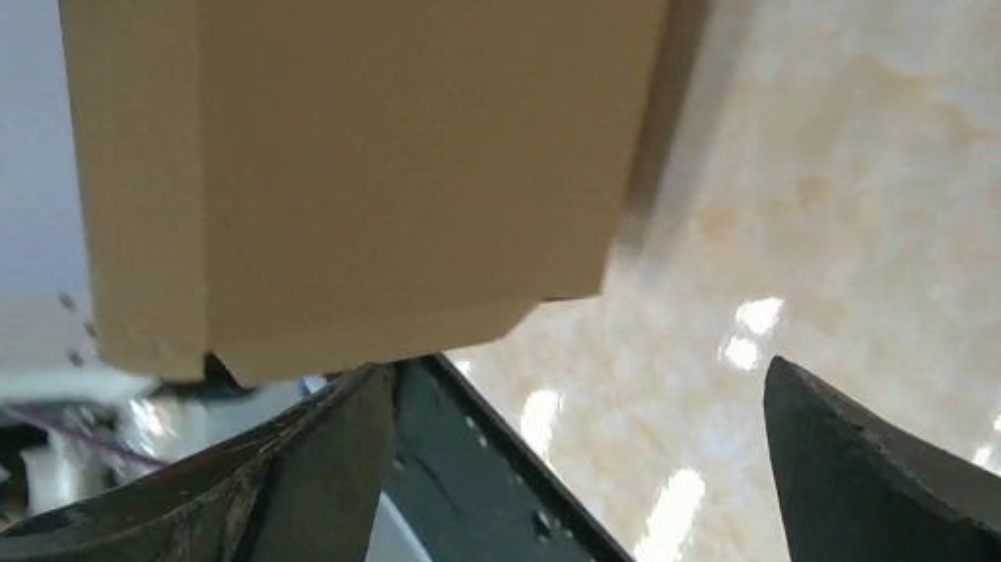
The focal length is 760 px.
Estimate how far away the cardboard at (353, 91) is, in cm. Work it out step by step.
Physical size ≈ 18.4 cm
Opposite edges: (70, 91), (646, 91)
Size in pixels = 646 - 70 = 576 px
Distance = focal length × physical size / size in pixels = 760 × 18.4 / 576 = 24.3 cm
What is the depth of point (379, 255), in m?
0.260
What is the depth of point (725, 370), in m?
0.338
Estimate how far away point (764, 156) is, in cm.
31.5
